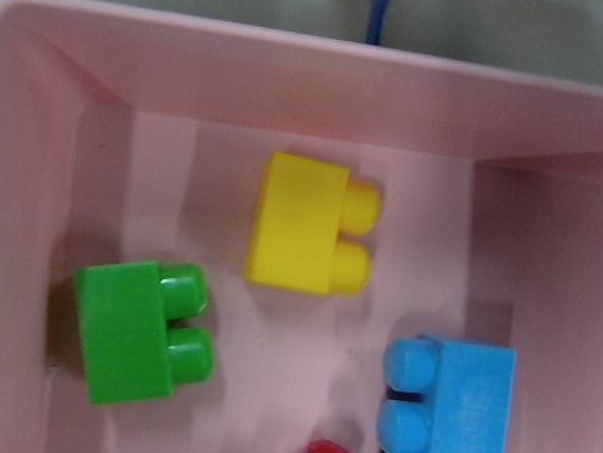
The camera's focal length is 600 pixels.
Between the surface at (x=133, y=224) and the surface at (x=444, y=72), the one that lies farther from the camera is the surface at (x=133, y=224).
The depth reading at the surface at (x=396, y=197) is 0.323 m.
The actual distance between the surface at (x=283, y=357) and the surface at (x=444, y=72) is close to 0.163 m.
